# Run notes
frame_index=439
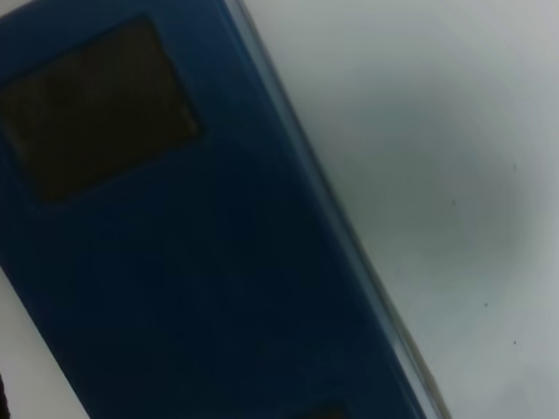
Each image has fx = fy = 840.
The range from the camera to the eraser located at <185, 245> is 14.6 cm.
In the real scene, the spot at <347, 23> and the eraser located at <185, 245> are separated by 5.1 cm, point to point.
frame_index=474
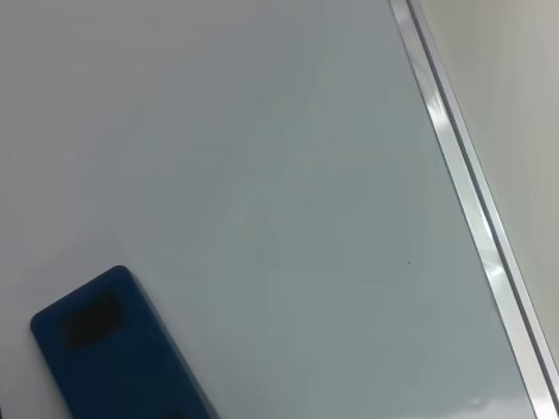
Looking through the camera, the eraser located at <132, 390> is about 40.0 cm away.
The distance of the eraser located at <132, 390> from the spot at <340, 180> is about 15.5 cm.
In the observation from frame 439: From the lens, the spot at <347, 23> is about 15.6 cm away.
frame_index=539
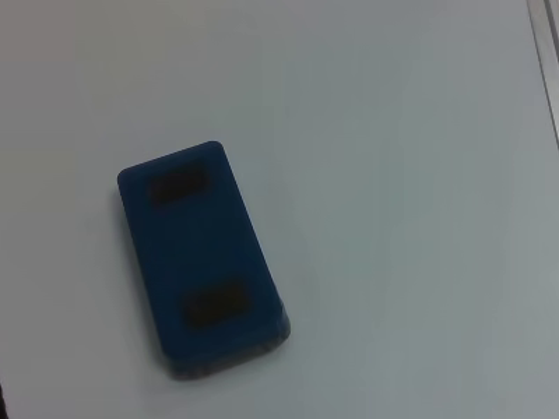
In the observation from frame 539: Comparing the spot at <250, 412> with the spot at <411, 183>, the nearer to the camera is the spot at <250, 412>.
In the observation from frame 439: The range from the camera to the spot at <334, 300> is 14.5 cm.
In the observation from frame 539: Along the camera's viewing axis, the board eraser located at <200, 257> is 39.4 cm out.
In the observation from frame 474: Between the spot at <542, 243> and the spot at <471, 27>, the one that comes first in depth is the spot at <542, 243>.
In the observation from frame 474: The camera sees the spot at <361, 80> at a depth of 48.7 cm.
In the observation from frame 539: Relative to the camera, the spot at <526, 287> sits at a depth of 39.1 cm.
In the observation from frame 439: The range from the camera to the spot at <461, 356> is 16.6 cm.
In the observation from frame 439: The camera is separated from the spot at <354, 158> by 16.1 cm.
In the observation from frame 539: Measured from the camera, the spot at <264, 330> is 37.2 cm away.
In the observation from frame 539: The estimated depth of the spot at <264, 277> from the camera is 38.4 cm.
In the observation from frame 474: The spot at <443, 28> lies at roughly 49.7 cm from the camera.
